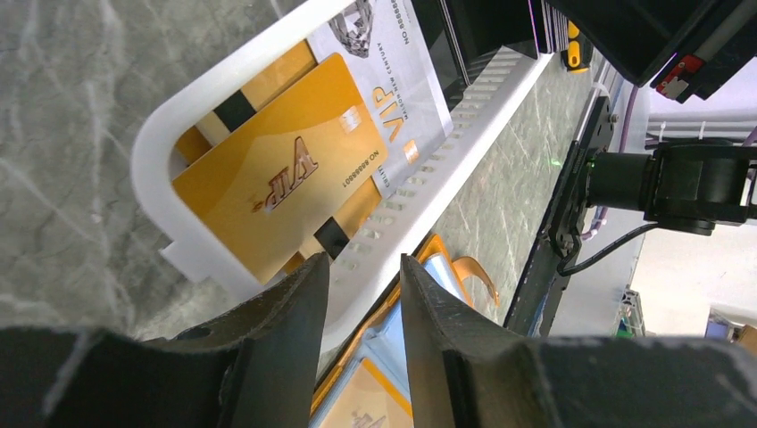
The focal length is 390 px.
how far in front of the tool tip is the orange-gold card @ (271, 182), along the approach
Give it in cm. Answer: 1.9
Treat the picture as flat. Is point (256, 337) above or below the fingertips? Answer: Below
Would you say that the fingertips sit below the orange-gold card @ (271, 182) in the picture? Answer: Yes
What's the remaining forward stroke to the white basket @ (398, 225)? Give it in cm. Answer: 2.9
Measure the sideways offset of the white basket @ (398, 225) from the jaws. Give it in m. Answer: right 0.016
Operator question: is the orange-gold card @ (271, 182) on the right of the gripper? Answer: No
